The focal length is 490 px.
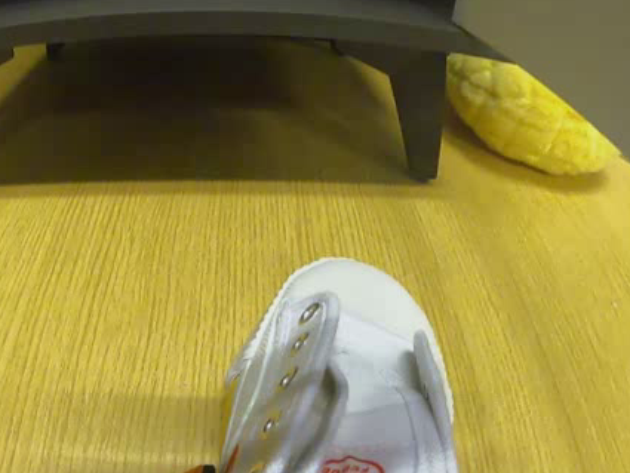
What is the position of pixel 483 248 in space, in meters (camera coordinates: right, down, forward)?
(0.103, 0.006, 0.284)

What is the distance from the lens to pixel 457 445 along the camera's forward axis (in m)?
0.185

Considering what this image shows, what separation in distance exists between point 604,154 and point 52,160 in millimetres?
418

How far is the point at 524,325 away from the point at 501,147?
0.610ft

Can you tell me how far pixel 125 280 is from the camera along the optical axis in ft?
0.745

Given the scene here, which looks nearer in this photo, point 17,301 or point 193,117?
point 17,301

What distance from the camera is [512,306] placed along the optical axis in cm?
25.0

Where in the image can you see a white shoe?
(350, 418)

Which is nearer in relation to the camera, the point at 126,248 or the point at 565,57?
the point at 565,57

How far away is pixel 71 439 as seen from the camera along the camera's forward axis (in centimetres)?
16.1

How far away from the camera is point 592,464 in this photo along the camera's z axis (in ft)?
0.591

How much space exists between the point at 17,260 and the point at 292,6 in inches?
8.39

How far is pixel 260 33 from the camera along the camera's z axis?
22.3cm

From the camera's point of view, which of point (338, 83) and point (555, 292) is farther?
point (338, 83)

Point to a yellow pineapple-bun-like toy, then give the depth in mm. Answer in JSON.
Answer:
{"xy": [531, 117], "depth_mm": 338}

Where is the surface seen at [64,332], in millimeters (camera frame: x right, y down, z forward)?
(-115, 50, 198)

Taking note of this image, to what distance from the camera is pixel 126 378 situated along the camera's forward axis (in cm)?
18.7

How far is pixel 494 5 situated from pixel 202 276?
0.226 m

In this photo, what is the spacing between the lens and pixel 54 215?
255mm
